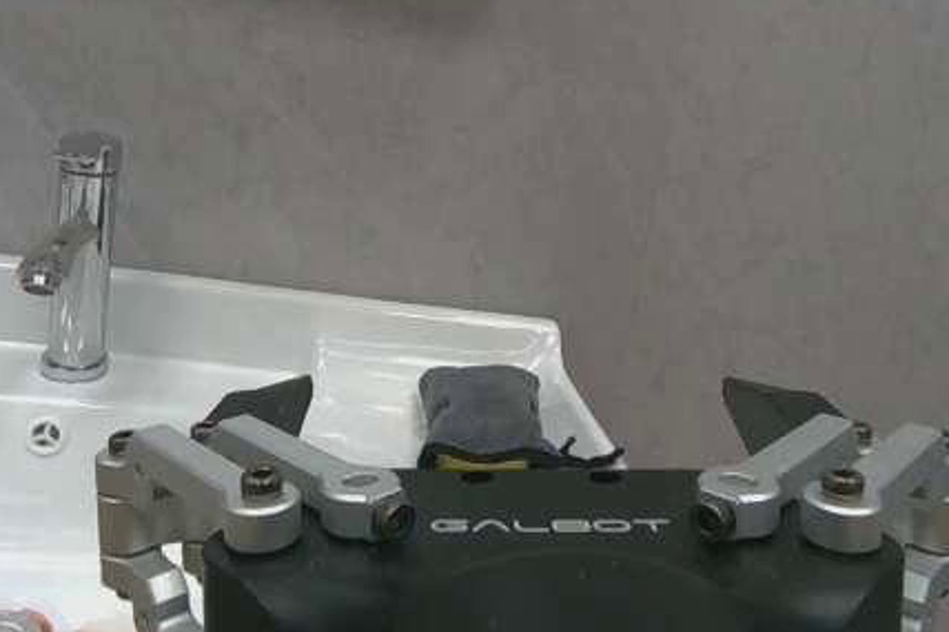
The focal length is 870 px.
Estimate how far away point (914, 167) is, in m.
0.861
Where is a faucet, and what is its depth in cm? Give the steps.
Pixel: (85, 149)
Endpoints: (57, 380), (74, 134)
Apparent span = √((74 - 57)² + (380 - 134)²) = 247 px
Real span ≈ 19.6 cm
Depth = focal length × real span / apparent span = 870 × 19.6 / 247 = 69.0 cm
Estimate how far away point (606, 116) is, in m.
0.800
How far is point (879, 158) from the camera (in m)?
0.853
